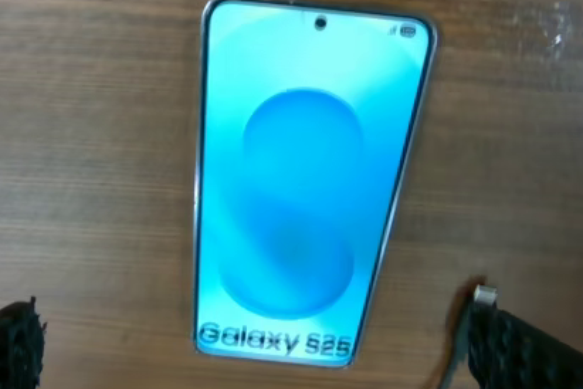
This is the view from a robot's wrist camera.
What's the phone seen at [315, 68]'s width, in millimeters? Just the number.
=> 70
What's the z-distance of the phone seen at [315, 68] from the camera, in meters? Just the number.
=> 0.141
